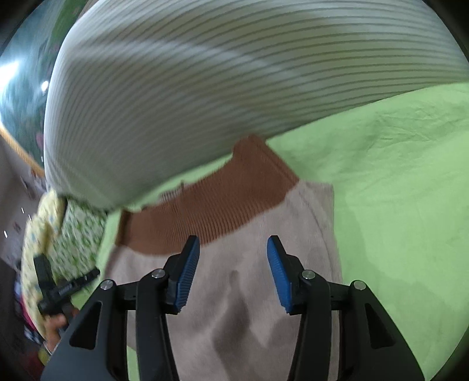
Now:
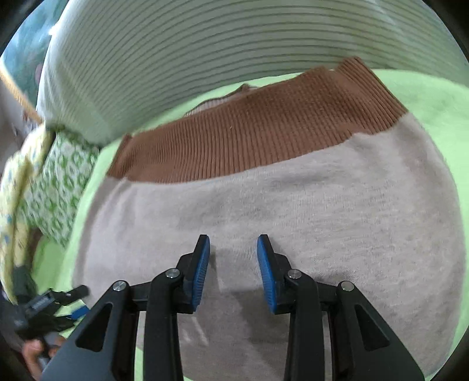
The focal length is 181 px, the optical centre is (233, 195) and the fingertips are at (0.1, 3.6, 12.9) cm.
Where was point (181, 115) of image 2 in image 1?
[154, 199]
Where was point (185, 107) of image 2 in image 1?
[155, 193]
